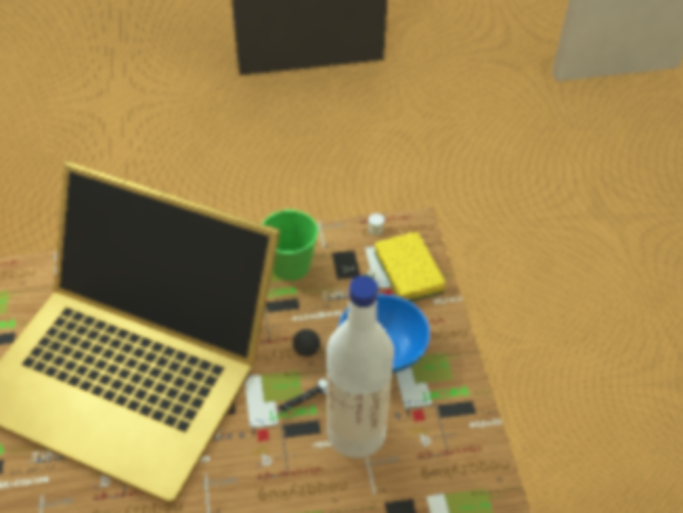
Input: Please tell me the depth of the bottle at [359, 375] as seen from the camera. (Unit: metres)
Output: 0.99m.
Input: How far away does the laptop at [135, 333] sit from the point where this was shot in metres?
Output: 1.23m.
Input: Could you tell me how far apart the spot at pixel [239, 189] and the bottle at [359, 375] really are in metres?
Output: 1.66m.
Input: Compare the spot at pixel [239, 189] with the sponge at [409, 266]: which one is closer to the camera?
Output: The sponge at [409, 266].
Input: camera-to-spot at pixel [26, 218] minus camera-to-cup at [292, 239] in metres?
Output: 1.15m.
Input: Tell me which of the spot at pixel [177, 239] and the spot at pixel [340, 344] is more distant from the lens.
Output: The spot at pixel [177, 239].
